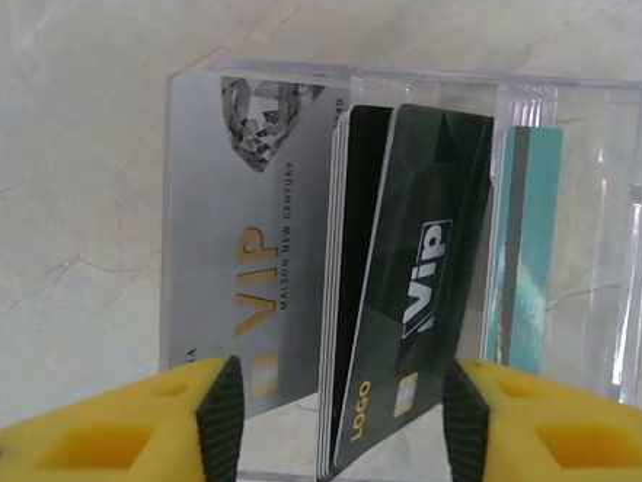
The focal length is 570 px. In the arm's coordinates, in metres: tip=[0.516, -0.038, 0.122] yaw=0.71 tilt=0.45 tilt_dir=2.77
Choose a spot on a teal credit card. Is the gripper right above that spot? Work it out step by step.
Teal credit card: pixel (527, 204)
Where the gripper would land: (381, 317)
Error right in the picture ≈ 0.034 m
Error up in the picture ≈ 0.025 m
Picture right, in the arm's axes = (cos(yaw), sin(yaw)) = (cos(0.71), sin(0.71)) = (0.758, 0.652)
Picture up, in the arm's axes = (-sin(yaw), cos(yaw)) = (-0.652, 0.758)
Move = error right * picture right + error up * picture up = 0.034 * (0.758, 0.652) + 0.025 * (-0.652, 0.758) = (0.009, 0.041) m
Goal = tip + move = (0.516, -0.038) + (0.009, 0.041) = (0.525, 0.003) m
Length of the move = sqrt(0.009^2 + 0.041^2) = 0.042 m
Lined up (within 0.02 m)? 0.042 >= 0.02, so no
